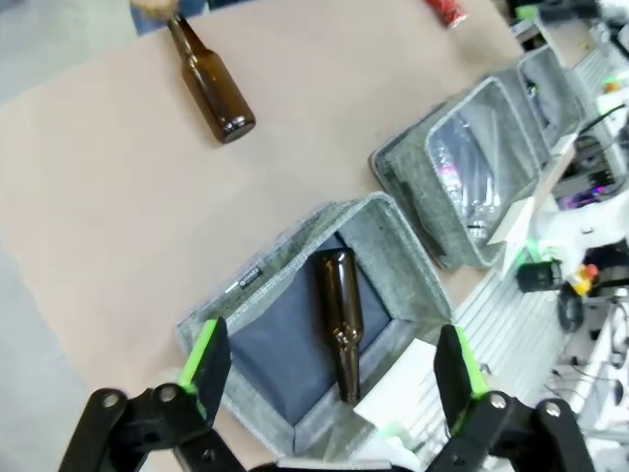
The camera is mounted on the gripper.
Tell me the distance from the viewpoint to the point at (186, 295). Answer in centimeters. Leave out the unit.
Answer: 43.0
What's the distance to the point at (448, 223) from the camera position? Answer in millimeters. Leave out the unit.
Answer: 514
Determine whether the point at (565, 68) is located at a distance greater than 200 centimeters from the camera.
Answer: no
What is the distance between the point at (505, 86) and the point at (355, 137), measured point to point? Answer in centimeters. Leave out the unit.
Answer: 37.7
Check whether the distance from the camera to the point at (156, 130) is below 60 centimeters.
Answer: yes
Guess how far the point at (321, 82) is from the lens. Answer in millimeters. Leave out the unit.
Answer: 555
